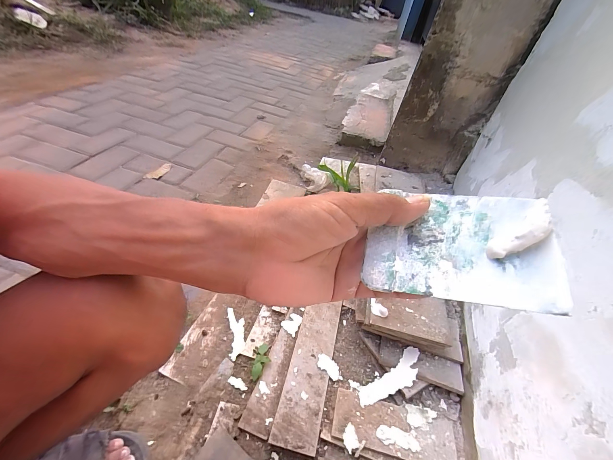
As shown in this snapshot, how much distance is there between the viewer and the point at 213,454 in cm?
40.3

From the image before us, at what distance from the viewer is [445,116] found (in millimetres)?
860

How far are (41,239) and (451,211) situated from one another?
11.33 inches

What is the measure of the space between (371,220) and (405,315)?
0.414 metres

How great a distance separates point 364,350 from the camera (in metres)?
0.544

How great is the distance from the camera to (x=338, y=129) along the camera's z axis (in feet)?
4.214

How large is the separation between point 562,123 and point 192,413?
102.8 cm

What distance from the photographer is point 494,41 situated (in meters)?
0.717

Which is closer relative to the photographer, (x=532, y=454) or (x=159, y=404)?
(x=532, y=454)

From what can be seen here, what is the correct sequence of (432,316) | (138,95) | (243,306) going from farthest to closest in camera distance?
(138,95) > (243,306) > (432,316)

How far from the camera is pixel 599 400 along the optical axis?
0.277 metres

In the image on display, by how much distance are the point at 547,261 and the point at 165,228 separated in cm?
22.5

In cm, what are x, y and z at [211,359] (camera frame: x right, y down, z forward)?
(-18.6, 25.2, 53.5)

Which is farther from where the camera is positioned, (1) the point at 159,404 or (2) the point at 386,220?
(1) the point at 159,404

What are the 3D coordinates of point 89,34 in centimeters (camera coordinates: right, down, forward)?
(-156.8, -140.8, 198.3)

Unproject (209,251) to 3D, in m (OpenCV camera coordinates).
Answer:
(-0.057, 0.013, 0.160)

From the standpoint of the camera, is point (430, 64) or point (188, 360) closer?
point (188, 360)

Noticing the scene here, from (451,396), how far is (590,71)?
2.354 ft

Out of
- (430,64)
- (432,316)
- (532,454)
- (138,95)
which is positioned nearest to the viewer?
(532,454)

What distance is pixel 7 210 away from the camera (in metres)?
0.209

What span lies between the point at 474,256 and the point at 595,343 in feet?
0.900

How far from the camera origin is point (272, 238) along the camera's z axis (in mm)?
151

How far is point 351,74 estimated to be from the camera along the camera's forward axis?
2066 millimetres
